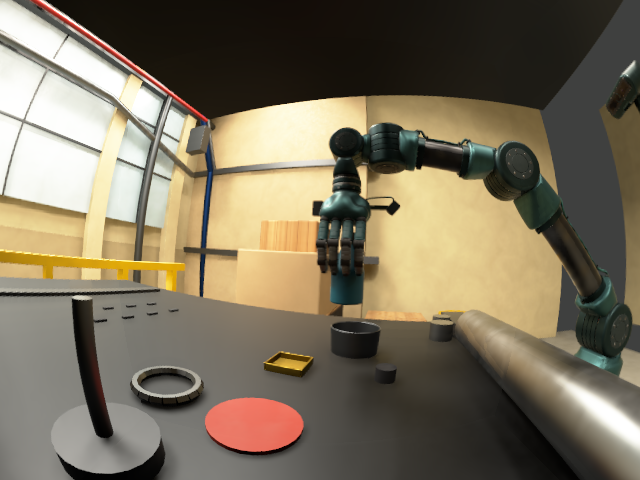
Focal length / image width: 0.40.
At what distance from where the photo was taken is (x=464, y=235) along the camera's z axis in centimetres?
343.7

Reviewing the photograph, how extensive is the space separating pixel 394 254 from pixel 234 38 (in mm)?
3702

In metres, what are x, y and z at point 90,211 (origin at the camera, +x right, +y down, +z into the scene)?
(-2.784, -0.346, 2.251)

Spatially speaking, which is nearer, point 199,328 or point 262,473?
point 262,473

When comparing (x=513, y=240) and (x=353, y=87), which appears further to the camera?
(x=513, y=240)

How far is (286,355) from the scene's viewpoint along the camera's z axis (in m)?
0.49

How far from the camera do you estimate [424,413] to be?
28.1 cm

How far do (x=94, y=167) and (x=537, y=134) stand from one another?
22.427ft

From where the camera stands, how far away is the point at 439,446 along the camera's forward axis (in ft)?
0.67

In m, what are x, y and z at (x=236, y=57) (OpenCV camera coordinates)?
(-0.096, -0.210, 0.235)

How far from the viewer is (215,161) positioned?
14.090 feet

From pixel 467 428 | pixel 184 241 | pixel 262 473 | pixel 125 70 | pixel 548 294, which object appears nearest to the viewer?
pixel 262 473

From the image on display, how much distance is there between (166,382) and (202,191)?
4.55 m

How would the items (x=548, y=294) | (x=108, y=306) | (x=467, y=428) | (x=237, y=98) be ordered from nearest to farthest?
(x=467, y=428) < (x=237, y=98) < (x=108, y=306) < (x=548, y=294)

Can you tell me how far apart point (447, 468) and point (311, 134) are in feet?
13.64

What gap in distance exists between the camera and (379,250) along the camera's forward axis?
12.299ft

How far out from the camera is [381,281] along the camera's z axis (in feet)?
12.12

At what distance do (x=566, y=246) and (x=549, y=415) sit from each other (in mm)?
380

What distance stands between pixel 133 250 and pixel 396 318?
12.075 ft

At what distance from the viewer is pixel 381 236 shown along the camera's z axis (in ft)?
12.34

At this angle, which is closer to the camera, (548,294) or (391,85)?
(391,85)

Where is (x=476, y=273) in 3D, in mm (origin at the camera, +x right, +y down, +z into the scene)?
(2322, 497, 3333)

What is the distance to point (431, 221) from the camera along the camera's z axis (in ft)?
11.78
